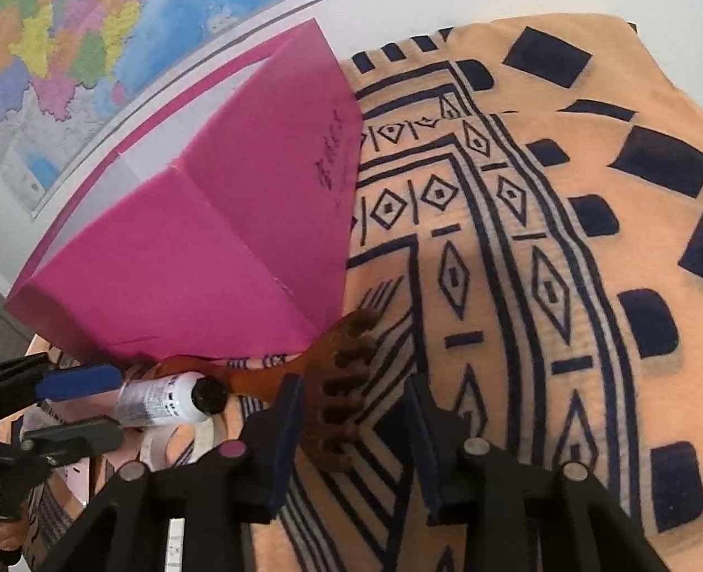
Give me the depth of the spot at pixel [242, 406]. The depth is 15.3 centimetres.
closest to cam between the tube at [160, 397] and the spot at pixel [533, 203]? Going with the tube at [160, 397].
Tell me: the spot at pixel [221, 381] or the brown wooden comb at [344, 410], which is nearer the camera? The brown wooden comb at [344, 410] is closer.
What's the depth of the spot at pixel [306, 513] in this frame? 10.8 centimetres.
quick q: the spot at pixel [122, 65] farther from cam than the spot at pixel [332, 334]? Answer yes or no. Yes.
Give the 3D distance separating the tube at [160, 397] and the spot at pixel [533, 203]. roughly 20.9 centimetres
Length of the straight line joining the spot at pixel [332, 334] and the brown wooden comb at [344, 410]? Straight line: 3.2 centimetres.
